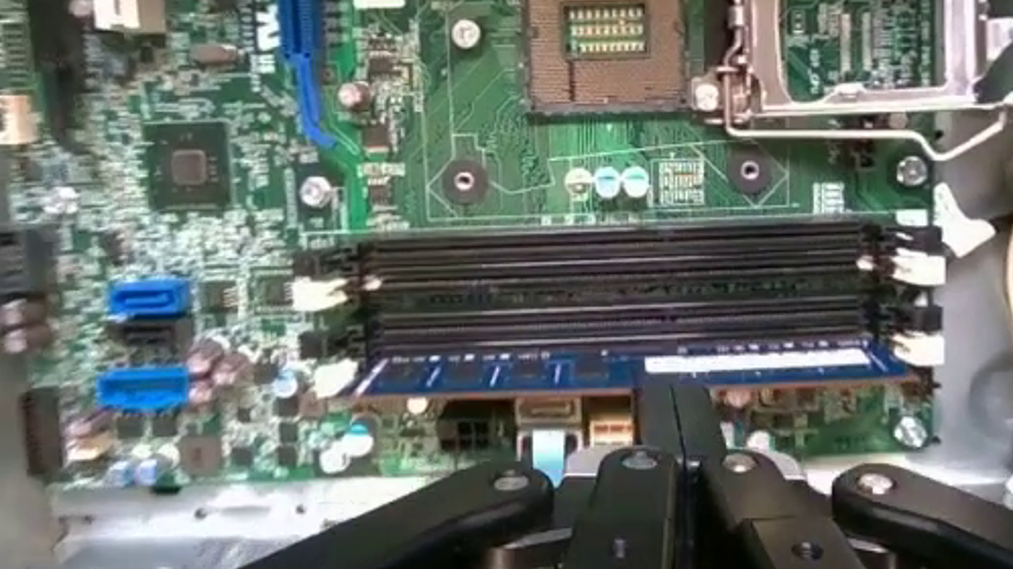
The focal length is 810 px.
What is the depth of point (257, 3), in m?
0.20
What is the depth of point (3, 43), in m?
0.20
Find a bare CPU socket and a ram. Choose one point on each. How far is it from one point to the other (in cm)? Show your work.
Bare CPU socket: at (603, 27), depth ~ 20.6 cm
Ram: at (491, 372), depth ~ 19.7 cm
Difference in the image plane ~ 9.1 cm
Depth difference = 20.6 - 19.7 = 0.9 cm
Total distance = sqrt(difference in the image plane**2 + depth difference**2) = sqrt(9.1**2 + 0.9**2) = 9.1 cm
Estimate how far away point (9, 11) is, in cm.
20.2
